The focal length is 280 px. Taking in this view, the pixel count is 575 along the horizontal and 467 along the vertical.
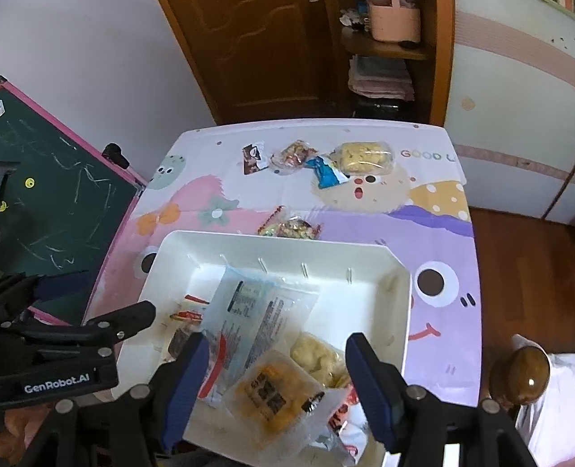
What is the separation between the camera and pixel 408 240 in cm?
37.7

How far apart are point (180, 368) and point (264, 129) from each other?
0.594m

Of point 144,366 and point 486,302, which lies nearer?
point 144,366

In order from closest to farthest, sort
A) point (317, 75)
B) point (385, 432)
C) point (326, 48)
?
1. point (385, 432)
2. point (326, 48)
3. point (317, 75)

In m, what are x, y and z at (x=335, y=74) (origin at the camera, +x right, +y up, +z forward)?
(0.279, 0.916, 1.370)

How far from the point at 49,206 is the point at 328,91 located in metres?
1.502

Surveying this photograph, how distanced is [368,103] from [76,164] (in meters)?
1.130

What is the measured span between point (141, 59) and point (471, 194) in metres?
1.713

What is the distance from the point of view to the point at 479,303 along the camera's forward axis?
301 millimetres

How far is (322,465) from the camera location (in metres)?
0.206

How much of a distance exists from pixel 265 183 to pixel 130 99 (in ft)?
3.394

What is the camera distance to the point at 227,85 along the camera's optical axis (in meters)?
1.540

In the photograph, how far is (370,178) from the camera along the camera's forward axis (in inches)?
18.08

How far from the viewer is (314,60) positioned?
131.9 centimetres

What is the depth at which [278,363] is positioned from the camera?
0.832 feet

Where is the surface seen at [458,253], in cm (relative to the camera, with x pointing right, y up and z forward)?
(25.1, -2.2, 34.8)

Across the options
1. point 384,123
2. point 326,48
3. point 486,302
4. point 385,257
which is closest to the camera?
point 385,257

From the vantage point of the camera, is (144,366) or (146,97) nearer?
(144,366)

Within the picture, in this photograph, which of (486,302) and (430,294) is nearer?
(430,294)

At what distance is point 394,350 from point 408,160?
1.159 feet

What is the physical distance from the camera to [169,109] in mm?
1316

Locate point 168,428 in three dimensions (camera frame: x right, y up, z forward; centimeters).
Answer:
(-3.6, -5.7, 6.1)

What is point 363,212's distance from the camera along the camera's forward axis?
421 millimetres
